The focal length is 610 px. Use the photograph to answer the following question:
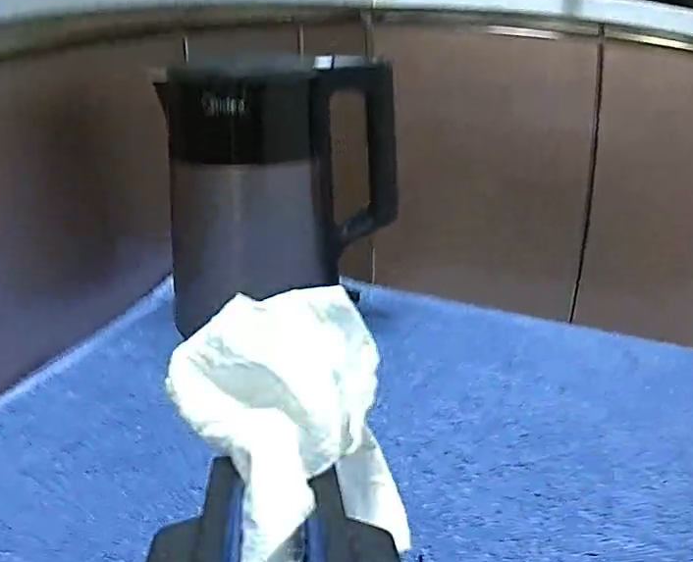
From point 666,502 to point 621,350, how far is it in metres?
0.197

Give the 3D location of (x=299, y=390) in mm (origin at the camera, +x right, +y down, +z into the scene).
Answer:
(-9, 21, 115)

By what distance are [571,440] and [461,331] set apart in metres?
0.169

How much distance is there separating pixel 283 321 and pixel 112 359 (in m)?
0.419

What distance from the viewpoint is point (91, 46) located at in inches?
18.75

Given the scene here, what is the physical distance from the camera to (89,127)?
0.496 meters

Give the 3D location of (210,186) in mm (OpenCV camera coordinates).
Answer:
(-105, -75, 460)

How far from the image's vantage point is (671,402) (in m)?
0.434

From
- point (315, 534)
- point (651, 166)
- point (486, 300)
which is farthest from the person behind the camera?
point (486, 300)

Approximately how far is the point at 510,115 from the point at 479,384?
756 millimetres

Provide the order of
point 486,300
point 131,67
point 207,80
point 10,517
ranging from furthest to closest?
point 486,300 > point 131,67 > point 207,80 > point 10,517

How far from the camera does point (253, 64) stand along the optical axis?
45.0 cm

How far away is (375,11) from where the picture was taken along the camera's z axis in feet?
3.575

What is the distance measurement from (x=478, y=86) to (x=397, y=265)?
42.0 centimetres

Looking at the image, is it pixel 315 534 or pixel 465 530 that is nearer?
pixel 315 534

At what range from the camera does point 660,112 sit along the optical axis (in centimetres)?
96.3

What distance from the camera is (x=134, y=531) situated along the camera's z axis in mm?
318

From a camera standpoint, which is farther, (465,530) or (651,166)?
(651,166)

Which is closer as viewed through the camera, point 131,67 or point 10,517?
point 10,517

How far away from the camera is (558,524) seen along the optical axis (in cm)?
32.7

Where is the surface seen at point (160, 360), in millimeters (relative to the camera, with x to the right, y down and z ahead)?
(-158, 67, 492)

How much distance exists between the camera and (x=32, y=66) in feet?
1.375

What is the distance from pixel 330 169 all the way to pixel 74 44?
0.252 m
